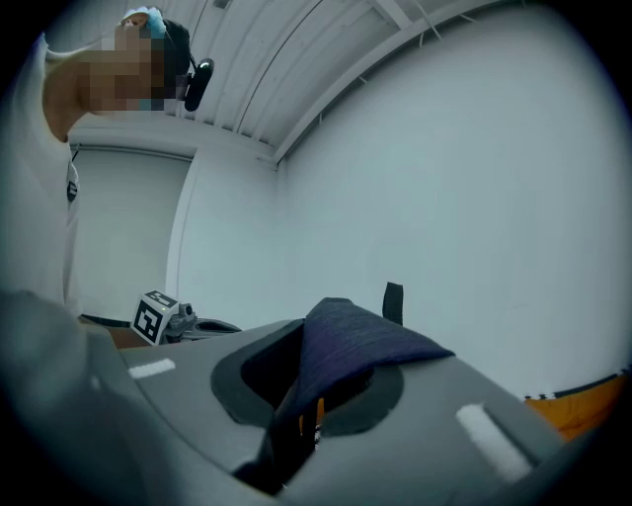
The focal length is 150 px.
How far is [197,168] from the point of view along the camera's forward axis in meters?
1.415

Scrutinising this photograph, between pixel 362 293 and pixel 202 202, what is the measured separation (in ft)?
6.003

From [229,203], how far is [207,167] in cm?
58.4

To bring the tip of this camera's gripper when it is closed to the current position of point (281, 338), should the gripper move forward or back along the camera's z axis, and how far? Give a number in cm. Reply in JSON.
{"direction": "back", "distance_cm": 3.2}

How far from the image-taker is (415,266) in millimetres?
670

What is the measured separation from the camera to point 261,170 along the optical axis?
1.869 meters

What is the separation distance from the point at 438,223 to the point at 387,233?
285 mm

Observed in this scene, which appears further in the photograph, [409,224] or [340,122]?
[340,122]

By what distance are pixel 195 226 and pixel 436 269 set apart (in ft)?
6.610

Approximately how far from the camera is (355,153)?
3.555 ft

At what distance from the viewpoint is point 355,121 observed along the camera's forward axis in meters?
1.109

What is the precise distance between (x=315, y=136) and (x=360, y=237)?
4.892 ft

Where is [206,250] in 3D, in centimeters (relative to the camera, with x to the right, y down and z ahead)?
(-111.7, 0.3, 135.4)

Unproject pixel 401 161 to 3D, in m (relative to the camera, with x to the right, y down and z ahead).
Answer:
(0.541, -0.553, 0.775)

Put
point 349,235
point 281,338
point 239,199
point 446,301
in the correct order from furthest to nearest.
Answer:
point 239,199 > point 349,235 > point 446,301 > point 281,338

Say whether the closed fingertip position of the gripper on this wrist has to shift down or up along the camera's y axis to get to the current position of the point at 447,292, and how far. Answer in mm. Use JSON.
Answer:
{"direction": "down", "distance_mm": 135}

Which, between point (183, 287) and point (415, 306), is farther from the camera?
point (183, 287)

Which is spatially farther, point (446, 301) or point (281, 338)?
point (446, 301)

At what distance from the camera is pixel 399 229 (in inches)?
30.02

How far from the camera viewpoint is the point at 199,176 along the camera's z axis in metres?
1.421

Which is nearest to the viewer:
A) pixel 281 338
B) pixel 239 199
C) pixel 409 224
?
pixel 281 338

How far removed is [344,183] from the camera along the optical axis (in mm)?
1141

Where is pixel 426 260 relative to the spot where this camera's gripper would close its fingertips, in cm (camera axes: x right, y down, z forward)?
(55.2, -0.3, 52.5)

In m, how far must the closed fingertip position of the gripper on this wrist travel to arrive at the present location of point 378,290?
0.825

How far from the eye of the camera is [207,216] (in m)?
1.415

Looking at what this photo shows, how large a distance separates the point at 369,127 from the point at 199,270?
2.031 metres

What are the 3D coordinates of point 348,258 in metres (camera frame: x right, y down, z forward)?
(0.233, 0.057, 1.022)
